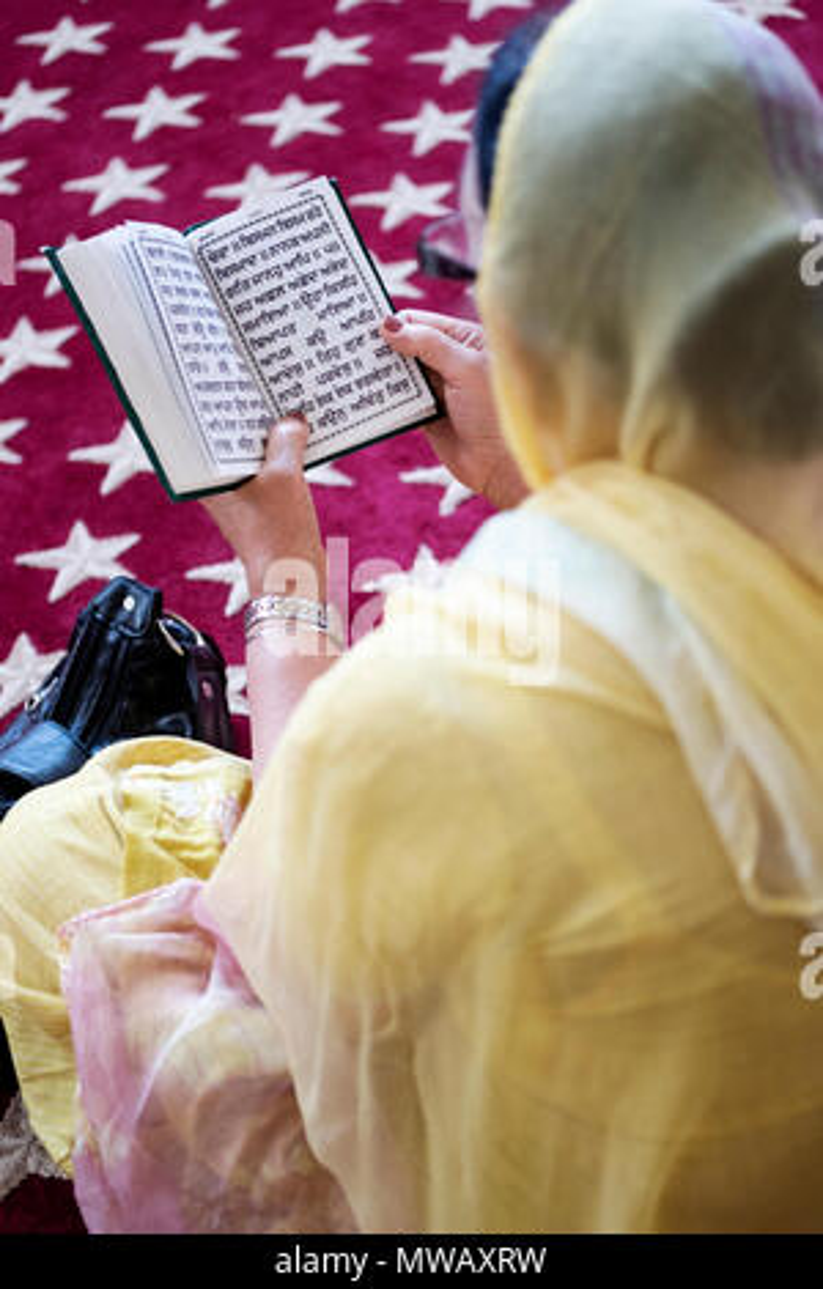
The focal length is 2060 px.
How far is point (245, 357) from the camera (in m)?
1.399
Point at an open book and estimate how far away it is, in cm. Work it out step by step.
Location: (245, 335)
Endpoints: (69, 297), (423, 374)
Apparent size = √((423 − 69)² + (374 − 297)²) = 362 px
True size ≈ 24.4 cm
Depth = focal length × true size ÷ apparent size = 2060 × 24.4 ÷ 362 = 138.9 cm
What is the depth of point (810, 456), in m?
1.014
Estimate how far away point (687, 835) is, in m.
1.005
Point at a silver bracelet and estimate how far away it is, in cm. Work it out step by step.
Location: (286, 615)
Endpoints: (245, 612), (327, 618)
Apparent size = √((327 − 245)² + (618 − 612)²) = 82 px
True size ≈ 5.5 cm
Depth = focal length × true size ÷ apparent size = 2060 × 5.5 ÷ 82 = 138.2 cm
